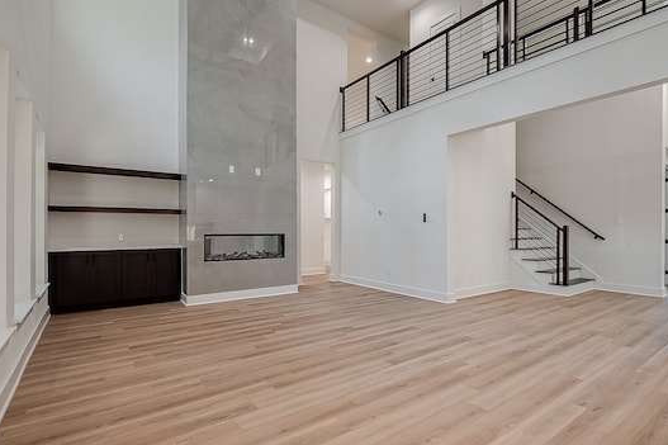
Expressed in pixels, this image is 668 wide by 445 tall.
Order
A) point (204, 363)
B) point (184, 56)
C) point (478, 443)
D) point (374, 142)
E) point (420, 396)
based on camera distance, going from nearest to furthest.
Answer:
1. point (478, 443)
2. point (420, 396)
3. point (204, 363)
4. point (184, 56)
5. point (374, 142)

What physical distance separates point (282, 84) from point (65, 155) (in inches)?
138

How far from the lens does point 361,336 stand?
3710 mm

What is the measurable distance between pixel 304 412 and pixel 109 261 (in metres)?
4.21

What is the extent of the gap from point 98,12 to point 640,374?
7.95 metres

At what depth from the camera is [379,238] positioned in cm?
674

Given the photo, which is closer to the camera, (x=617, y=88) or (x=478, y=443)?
(x=478, y=443)

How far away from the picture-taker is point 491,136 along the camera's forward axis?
6.14m

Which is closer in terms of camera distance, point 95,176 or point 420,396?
point 420,396

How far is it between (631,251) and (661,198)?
98 cm

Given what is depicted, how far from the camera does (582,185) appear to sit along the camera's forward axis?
680cm

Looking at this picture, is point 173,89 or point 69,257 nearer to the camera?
point 69,257

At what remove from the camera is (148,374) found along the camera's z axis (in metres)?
2.77

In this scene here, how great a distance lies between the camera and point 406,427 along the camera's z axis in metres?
1.98

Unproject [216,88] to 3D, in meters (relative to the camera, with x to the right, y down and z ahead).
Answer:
(-1.86, -2.12, 5.73)

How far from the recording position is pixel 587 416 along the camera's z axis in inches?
82.2

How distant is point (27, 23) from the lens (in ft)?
10.6

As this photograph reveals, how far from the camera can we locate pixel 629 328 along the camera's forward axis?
3900mm

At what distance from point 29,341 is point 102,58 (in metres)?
4.39

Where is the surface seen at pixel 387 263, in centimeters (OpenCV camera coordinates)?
(99, 75, 656)

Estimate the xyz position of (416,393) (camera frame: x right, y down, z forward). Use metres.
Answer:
(0.56, 1.17, 2.40)

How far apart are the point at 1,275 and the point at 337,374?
2.38 meters

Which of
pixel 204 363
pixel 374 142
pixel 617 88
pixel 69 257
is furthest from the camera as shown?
pixel 374 142
